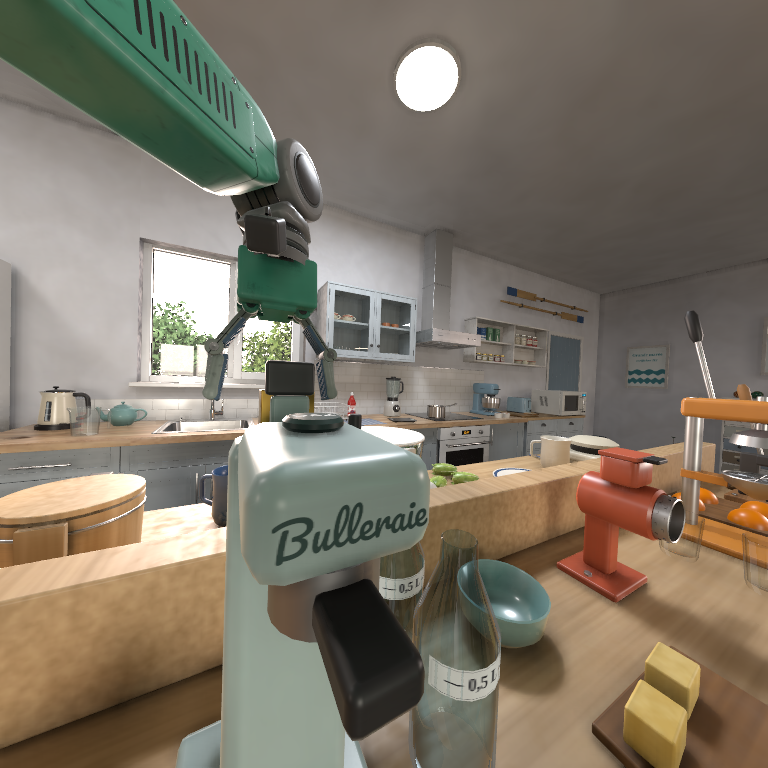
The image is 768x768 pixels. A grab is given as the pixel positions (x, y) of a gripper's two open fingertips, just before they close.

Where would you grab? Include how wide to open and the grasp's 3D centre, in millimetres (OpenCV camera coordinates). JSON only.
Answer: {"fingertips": [[420, 700], [512, 696]], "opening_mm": 78, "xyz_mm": [70, 263, 237]}

